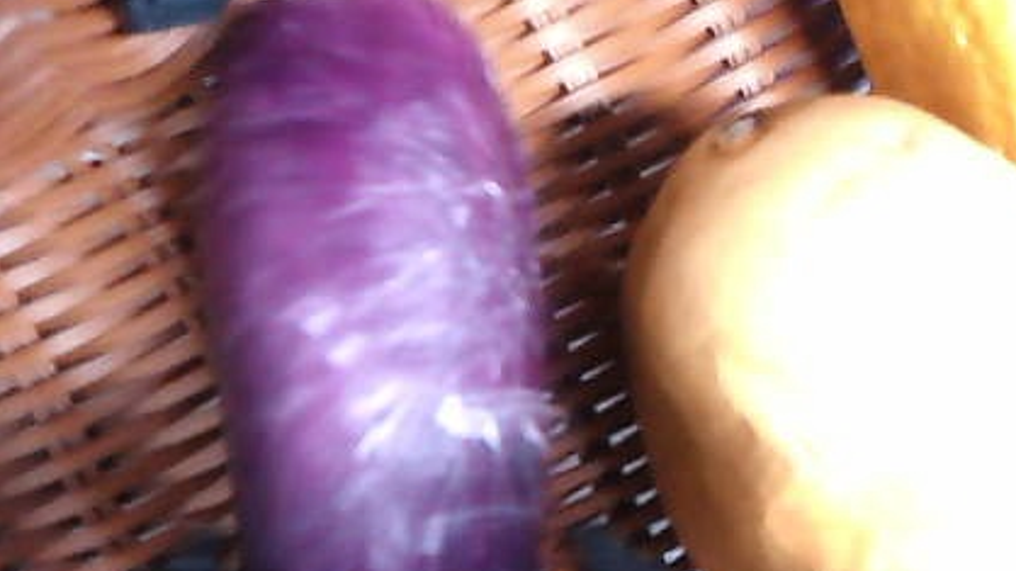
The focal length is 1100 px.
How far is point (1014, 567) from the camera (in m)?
0.120
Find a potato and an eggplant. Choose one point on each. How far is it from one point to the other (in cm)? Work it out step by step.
Potato: at (905, 438), depth ≈ 12.1 cm
Eggplant: at (375, 317), depth ≈ 10.2 cm
Gap in the image plane ≈ 5.9 cm
Depth gap = 12.1 − 10.2 = 1.9 cm
Distance = √(gap in the image plane² + depth gap²) = √(5.9² + 1.9²) = 6.2 cm
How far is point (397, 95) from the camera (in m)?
0.109
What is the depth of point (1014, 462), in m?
0.120
